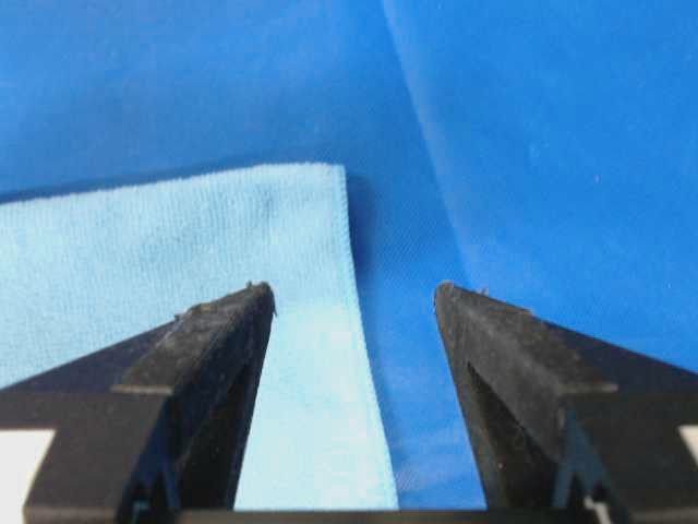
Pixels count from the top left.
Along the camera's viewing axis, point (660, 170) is 11 inches out.
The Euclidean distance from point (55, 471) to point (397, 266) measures 8 inches.
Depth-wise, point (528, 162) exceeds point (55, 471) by 8 inches.
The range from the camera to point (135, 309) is 9 inches.
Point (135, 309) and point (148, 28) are 4 inches apart.
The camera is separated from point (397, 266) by 10 inches.
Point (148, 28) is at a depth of 10 inches.
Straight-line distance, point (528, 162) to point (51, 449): 9 inches.
